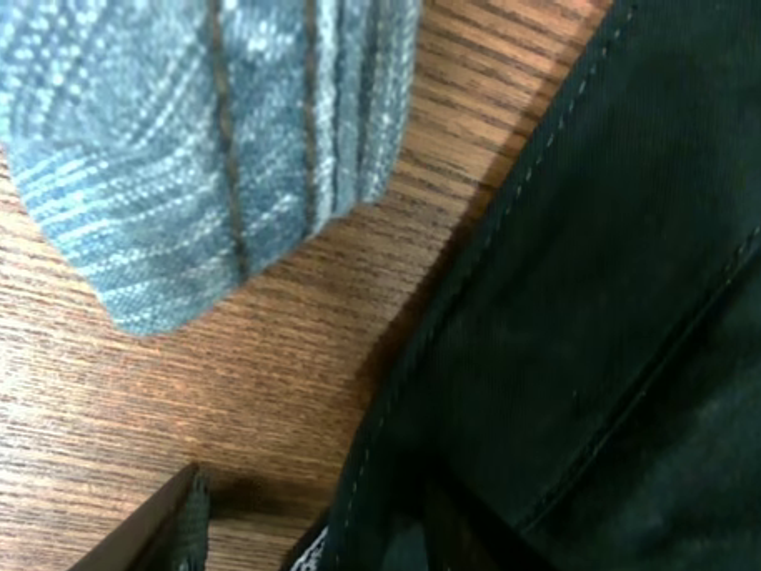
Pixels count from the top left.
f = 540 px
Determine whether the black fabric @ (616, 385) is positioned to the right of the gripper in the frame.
yes
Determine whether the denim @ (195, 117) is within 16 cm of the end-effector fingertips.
yes
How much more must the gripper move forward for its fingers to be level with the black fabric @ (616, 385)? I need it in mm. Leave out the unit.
12
